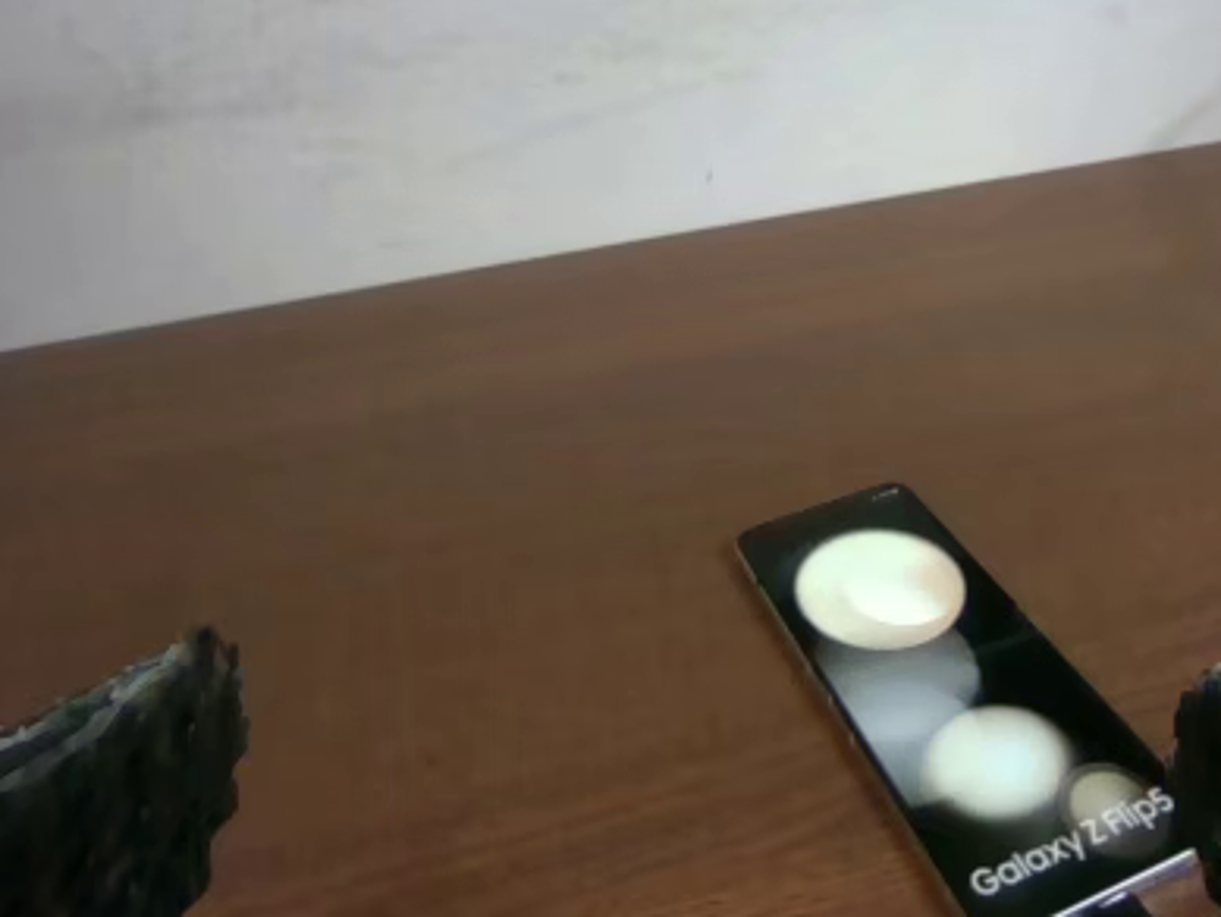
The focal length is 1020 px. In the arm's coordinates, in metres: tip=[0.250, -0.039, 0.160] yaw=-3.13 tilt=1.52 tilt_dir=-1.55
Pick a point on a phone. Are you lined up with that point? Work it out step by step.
Phone: at (1024, 780)
Spot straight below the gripper: below the image
Offset right in the image ≈ 0.062 m
Offset up in the image ≈ 0.118 m
Image right, in the arm's axes = (cos(yaw), sin(yaw)) = (cos(-3.13), sin(-3.13)) = (-1.000, -0.012)
Image up, in the arm's axes = (-sin(yaw), cos(yaw)) = (0.012, -1.000)
Move = offset right × image right + offset up × image up = 0.062 × (-1.000, -0.012) + 0.118 × (0.012, -1.000) = (-0.061, -0.119) m
Goal = tip + move = (0.250, -0.039) + (-0.061, -0.119) = (0.189, -0.158) m
Distance to move = √((-0.061)² + (-0.119)²) = 0.134 m
Lined up (within 0.02 m)? 0.134 ≥ 0.02, so no
